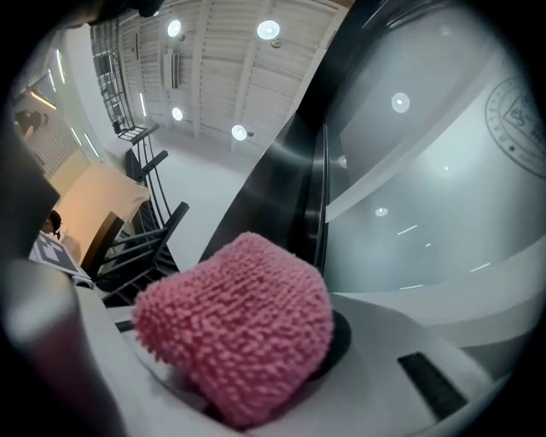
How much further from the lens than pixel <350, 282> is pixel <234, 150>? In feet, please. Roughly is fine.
16
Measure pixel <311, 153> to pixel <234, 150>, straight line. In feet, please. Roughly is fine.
18
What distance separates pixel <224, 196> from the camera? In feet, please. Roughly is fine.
13
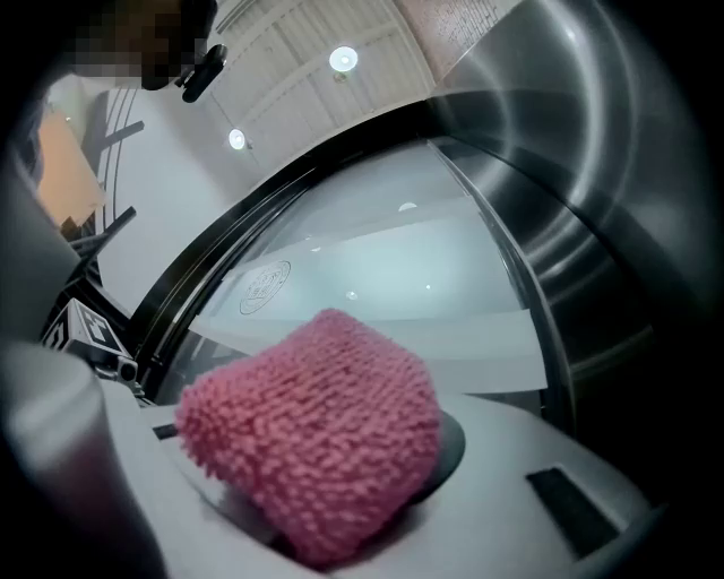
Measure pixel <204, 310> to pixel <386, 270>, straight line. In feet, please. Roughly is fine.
2
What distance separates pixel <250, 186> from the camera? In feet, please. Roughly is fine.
14
